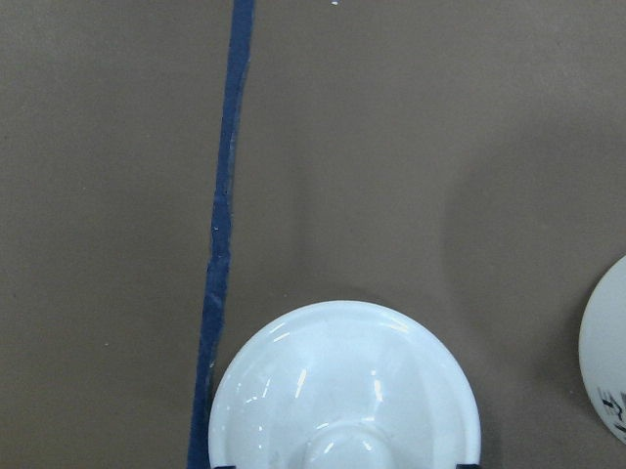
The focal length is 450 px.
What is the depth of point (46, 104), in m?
0.20
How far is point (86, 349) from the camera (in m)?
0.20
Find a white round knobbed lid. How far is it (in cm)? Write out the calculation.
Location: (344, 385)
Endpoints: (219, 384), (469, 384)
Size in the image = 469 - 219 = 250 px
Real size ~ 10.1 cm
Distance = focal length * real size / size in the image = 450 * 10.1 / 250 = 18.2 cm
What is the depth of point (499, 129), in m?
0.20
